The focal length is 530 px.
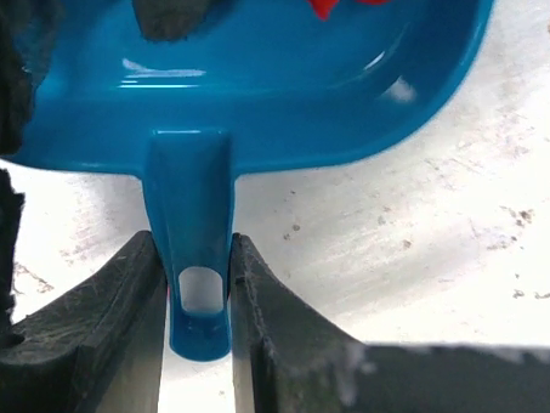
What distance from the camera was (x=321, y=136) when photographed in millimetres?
116

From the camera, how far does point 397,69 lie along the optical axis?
118 mm

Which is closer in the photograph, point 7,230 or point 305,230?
point 7,230

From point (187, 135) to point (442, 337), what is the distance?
110 mm

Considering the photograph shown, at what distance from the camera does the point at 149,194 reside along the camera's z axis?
0.379 feet

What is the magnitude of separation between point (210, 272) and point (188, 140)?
38 millimetres

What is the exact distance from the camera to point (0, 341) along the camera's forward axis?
0.070 metres

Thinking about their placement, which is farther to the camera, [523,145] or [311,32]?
[523,145]

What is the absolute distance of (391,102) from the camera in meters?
0.116

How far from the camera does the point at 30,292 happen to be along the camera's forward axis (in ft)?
0.527

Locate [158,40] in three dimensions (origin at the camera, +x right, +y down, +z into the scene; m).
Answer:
(-0.026, -0.037, 0.114)

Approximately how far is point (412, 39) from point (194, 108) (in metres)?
0.050

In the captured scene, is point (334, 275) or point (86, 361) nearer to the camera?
point (86, 361)

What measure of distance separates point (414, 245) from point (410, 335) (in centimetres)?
3.2

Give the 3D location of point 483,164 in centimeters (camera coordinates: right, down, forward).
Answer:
(5.8, -1.2, 15.3)

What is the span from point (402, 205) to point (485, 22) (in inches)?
2.60

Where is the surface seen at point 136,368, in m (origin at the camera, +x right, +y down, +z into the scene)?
(-0.027, 0.032, 0.102)

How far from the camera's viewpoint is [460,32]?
0.338 ft

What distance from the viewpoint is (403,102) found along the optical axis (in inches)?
4.46

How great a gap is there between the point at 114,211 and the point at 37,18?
67mm

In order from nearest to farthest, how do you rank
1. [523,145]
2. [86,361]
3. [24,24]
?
[86,361] < [24,24] < [523,145]

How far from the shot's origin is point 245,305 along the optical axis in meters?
0.095

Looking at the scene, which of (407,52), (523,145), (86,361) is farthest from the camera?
(523,145)
